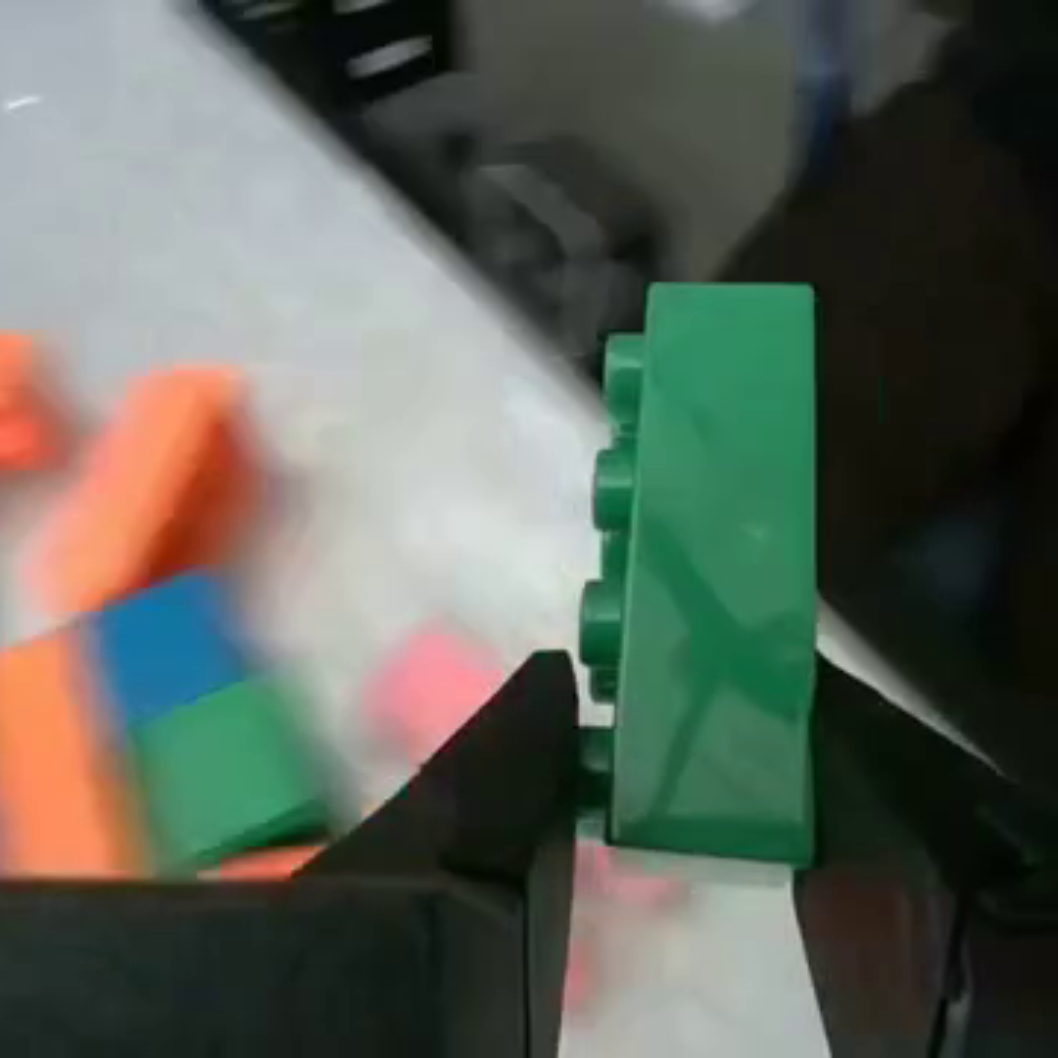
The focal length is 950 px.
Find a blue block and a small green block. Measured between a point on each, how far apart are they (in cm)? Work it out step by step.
Blue block: at (168, 650), depth: about 19.7 cm
Small green block: at (227, 762), depth: about 18.4 cm
Offset in the image plane: about 2.6 cm
Depth offset = 19.7 - 18.4 = 1.3 cm
Distance = sqrt(offset in the image plane^2 + depth offset^2) = sqrt(2.6^2 + 1.3^2) = 2.9 cm
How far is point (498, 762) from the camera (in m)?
0.08
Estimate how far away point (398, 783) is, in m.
0.21
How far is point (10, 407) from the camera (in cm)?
24.3
